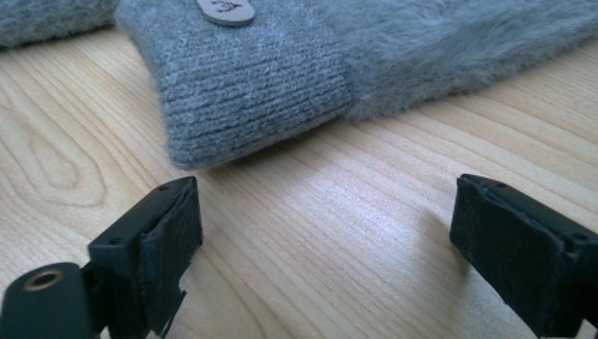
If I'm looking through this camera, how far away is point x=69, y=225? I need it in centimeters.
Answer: The scene depth at point x=69, y=225 is 10.2 centimeters.
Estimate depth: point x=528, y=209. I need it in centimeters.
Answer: From the viewpoint of this photo, point x=528, y=209 is 6.4 centimeters away.
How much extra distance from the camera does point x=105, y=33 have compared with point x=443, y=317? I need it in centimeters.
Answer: The additional distance from the camera to point x=105, y=33, beyond point x=443, y=317, is 6.0 centimeters.
